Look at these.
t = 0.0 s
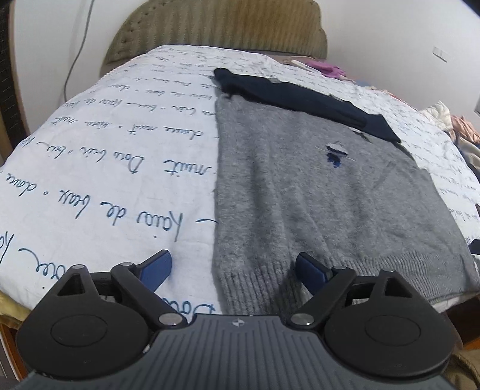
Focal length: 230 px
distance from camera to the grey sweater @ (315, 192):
224 mm
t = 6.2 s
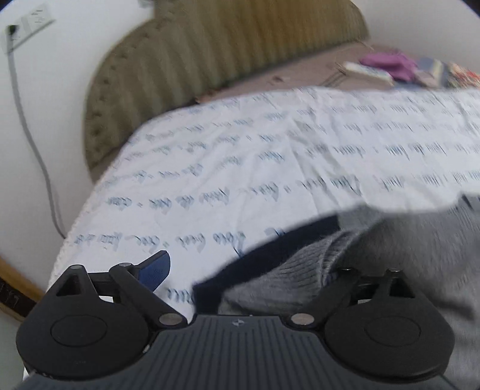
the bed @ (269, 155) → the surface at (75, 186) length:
619 mm
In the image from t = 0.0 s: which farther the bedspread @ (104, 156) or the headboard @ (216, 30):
the headboard
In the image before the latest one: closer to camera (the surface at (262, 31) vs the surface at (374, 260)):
the surface at (374, 260)
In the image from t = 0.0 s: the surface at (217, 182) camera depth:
205 mm
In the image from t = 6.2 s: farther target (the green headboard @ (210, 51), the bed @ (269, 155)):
the green headboard
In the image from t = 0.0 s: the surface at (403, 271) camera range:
166 mm
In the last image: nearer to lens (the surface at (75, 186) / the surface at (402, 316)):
the surface at (402, 316)
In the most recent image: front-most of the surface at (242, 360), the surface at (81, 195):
the surface at (242, 360)
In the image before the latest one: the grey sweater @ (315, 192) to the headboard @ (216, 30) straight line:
1139 mm
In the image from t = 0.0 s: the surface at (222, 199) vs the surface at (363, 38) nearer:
the surface at (222, 199)
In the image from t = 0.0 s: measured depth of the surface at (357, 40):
1669 mm
